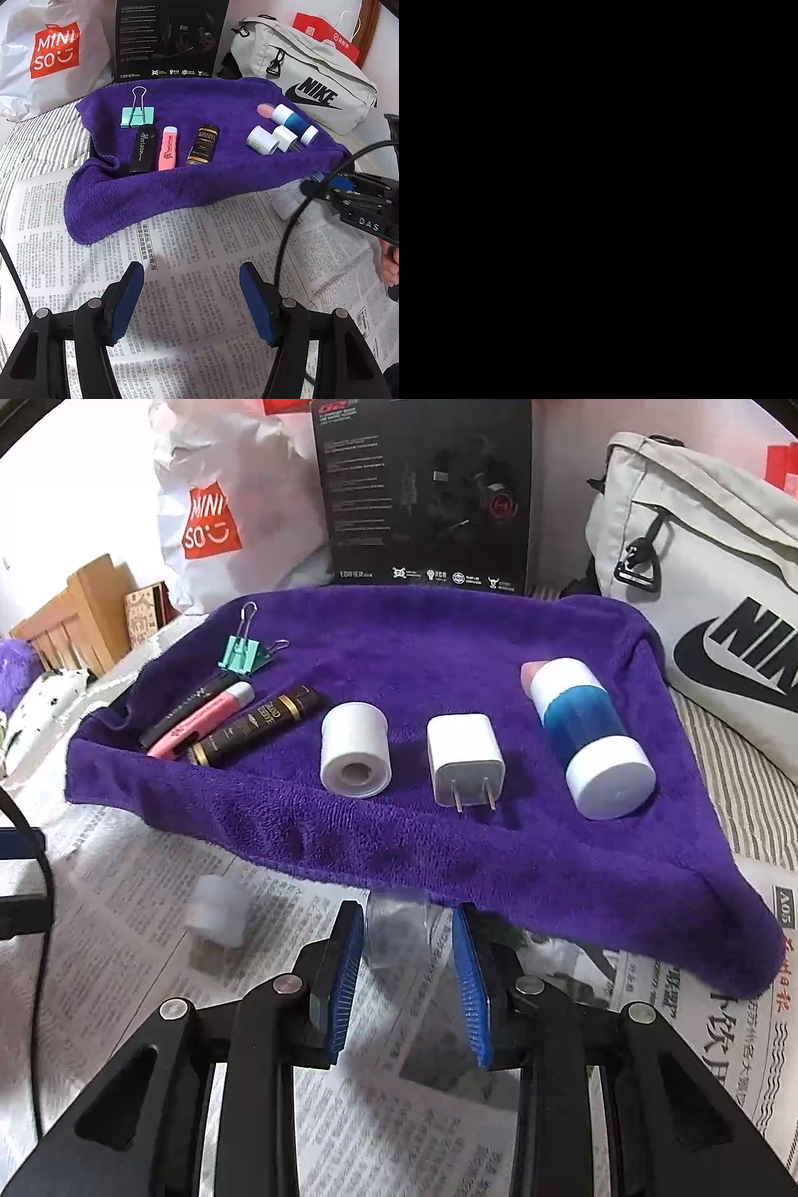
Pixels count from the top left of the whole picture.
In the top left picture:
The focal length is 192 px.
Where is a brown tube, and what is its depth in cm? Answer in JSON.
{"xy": [204, 144], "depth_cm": 19.6}
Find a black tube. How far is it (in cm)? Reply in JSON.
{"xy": [144, 149], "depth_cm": 17.9}
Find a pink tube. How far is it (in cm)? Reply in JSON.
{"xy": [168, 148], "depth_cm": 18.2}
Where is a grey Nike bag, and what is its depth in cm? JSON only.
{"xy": [313, 81], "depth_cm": 25.7}
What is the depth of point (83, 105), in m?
0.195
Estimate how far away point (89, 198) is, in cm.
12.3
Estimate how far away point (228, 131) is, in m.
0.232
